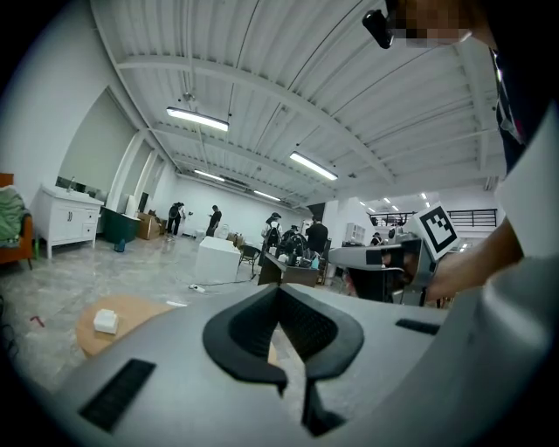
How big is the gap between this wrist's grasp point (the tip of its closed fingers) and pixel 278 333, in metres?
1.597

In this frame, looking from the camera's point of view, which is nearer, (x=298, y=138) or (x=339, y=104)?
(x=339, y=104)

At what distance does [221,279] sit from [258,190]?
11.936 ft

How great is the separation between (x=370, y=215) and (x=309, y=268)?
545.1 centimetres

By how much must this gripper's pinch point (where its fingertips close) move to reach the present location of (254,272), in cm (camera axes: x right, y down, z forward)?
(-58.7, 122.9, 293.3)

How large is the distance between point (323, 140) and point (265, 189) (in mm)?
3104

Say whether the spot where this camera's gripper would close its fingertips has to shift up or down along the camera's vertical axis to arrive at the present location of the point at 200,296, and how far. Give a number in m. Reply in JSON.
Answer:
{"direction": "down", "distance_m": 0.961}

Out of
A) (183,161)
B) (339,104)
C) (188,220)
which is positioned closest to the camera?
(339,104)

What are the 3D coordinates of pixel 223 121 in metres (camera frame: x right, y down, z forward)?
(-0.903, -1.613, 1.764)

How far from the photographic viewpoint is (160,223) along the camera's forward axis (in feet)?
11.254

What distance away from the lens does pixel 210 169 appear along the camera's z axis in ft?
13.853

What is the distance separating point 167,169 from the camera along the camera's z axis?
3.748m

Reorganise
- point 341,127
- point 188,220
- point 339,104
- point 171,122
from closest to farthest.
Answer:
point 339,104 < point 341,127 < point 171,122 < point 188,220

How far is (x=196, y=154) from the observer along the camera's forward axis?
3.582 m

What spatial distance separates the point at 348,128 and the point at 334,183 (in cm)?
214.1

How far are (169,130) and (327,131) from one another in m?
3.474

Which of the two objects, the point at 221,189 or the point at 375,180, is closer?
the point at 375,180

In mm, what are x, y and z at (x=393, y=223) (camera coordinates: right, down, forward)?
(4989, 126, 4648)

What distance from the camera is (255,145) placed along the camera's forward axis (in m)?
2.777

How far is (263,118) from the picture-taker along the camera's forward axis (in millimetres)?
1927

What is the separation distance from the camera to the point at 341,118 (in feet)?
5.098

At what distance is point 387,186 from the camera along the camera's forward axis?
249.9 cm

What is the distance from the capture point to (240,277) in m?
2.570

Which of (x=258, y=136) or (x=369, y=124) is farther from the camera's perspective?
(x=258, y=136)

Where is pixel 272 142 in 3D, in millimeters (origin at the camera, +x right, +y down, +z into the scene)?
(-136, -1658, 2573)

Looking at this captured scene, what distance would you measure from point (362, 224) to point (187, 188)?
7307mm

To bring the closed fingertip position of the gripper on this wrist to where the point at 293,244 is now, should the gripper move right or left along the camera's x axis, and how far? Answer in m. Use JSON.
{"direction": "right", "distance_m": 0.187}
